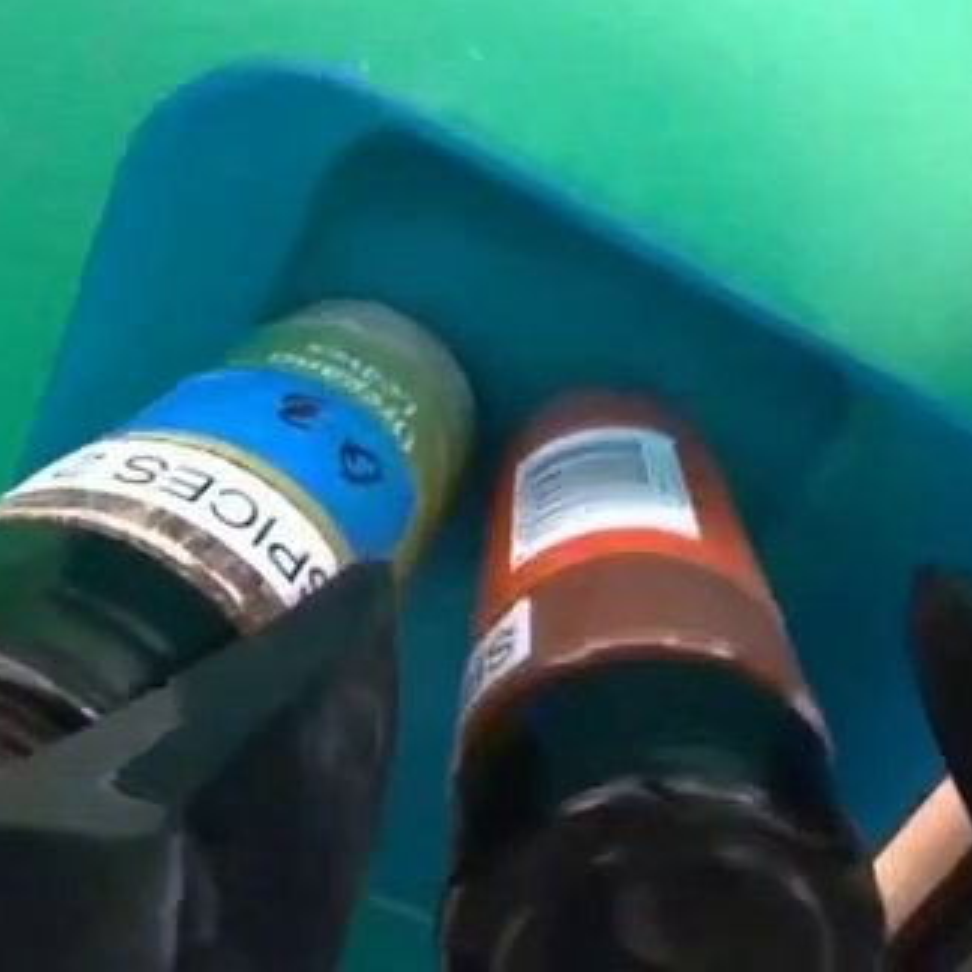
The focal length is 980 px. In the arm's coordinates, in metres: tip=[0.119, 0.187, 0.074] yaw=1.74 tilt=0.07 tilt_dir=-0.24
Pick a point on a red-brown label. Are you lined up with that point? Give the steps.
Red-brown label: pixel (619, 598)
Going straight down, the gripper lands at: (662, 602)
Offset right in the image ~ -0.006 m
Offset up in the image ~ 0.009 m
Image right, in the arm's axes = (cos(yaw), sin(yaw)) = (cos(1.74), sin(1.74)) = (-0.168, 0.986)
Image up, in the arm's axes = (-sin(yaw), cos(yaw)) = (-0.986, -0.168)
Move = offset right * image right + offset up * image up = -0.006 * (-0.168, 0.986) + 0.009 * (-0.986, -0.168) = (-0.008, -0.007) m
New position = tip + move = (0.119, 0.187) + (-0.008, -0.007) = (0.111, 0.180) m
Distance to move = sqrt((-0.008)**2 + (-0.007)**2) = 0.011 m
Lined up (within 0.02 m)? 0.011 < 0.02, so yes
